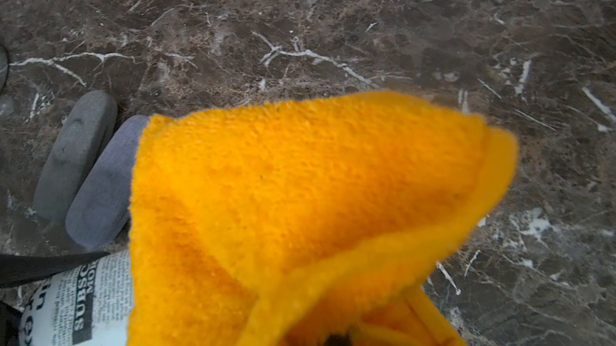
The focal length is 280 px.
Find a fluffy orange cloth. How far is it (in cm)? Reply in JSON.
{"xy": [303, 207], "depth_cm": 7.8}
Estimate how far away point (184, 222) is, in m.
0.097
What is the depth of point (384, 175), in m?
0.079
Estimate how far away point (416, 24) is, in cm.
34.1
